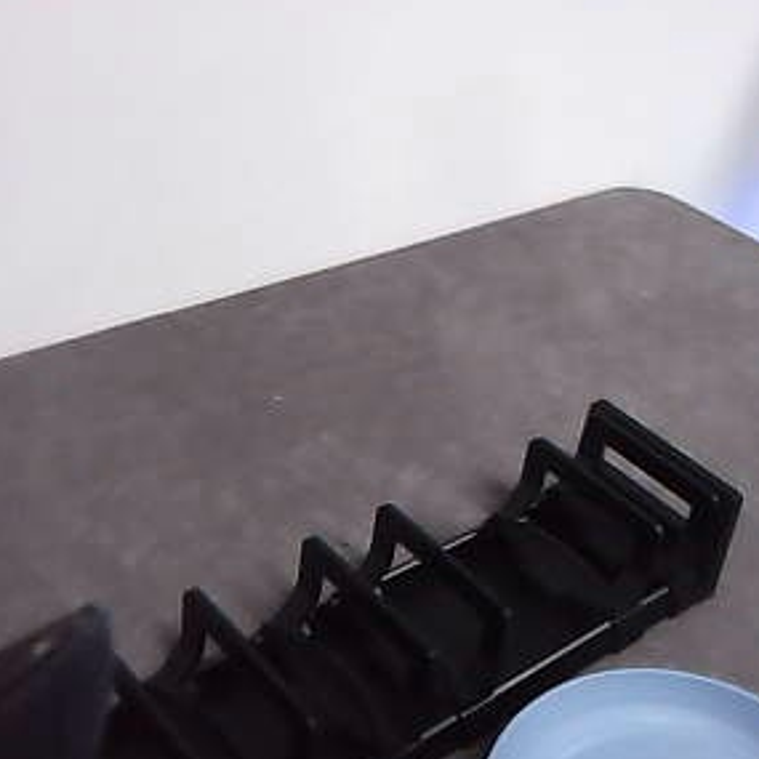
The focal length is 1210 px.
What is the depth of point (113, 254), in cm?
87.1
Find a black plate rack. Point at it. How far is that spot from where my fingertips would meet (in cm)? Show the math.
Where the fingertips would meet: pixel (517, 640), depth ≈ 13.3 cm
Black plate rack: pixel (382, 621), depth ≈ 60.2 cm
Forward = object depth − fingertip depth = 60.2 − 13.3 = 46.9 cm
Right of the fingertips ≈ -6.8 cm
Down from the fingertips ≈ 8.6 cm
Straight-line distance = √(forward² + right² + down²) = √(46.9² + (-6.8)² + 8.6²) = 48.2 cm
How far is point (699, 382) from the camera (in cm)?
94.4
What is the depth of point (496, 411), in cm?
87.5
